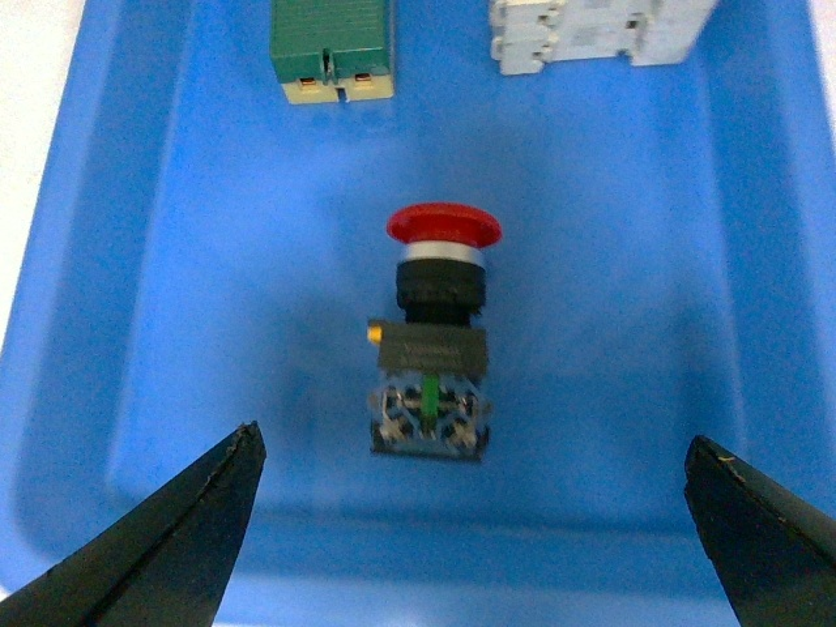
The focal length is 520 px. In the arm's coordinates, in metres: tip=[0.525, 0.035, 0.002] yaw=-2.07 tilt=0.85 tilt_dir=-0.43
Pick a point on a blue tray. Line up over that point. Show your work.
Blue tray: at (156, 261)
Spot straight below the gripper: (458, 451)
Error right in the picture: about -0.114 m
Error up in the picture: about 0.071 m
Picture right, in the arm's axes = (cos(yaw), sin(yaw)) = (cos(-2.07), sin(-2.07)) = (-0.479, -0.878)
Picture up, in the arm's axes = (-sin(yaw), cos(yaw)) = (0.878, -0.479)
Move = error right * picture right + error up * picture up = -0.114 * (-0.479, -0.878) + 0.071 * (0.878, -0.479) = (0.117, 0.066) m
New position = tip + move = (0.525, 0.035) + (0.117, 0.066) = (0.642, 0.101) m
Length of the move = sqrt(0.117^2 + 0.066^2) = 0.134 m
Lined up before moving (within 0.02 m)? 0.134 >= 0.02, so no
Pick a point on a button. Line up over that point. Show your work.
Button: at (438, 340)
Spot straight below the gripper: (458, 451)
Error right in the picture: about -0.005 m
Error up in the picture: about 0.030 m
Picture right, in the arm's axes = (cos(yaw), sin(yaw)) = (cos(-2.07), sin(-2.07)) = (-0.479, -0.878)
Picture up, in the arm's axes = (-sin(yaw), cos(yaw)) = (0.878, -0.479)
Move = error right * picture right + error up * picture up = -0.005 * (-0.479, -0.878) + 0.030 * (0.878, -0.479) = (0.029, -0.010) m
New position = tip + move = (0.525, 0.035) + (0.029, -0.010) = (0.554, 0.025) m
Length of the move = sqrt(0.029^2 + (-0.010)^2) = 0.031 m
Lined up before moving (within 0.02 m)? 0.031 >= 0.02, so no
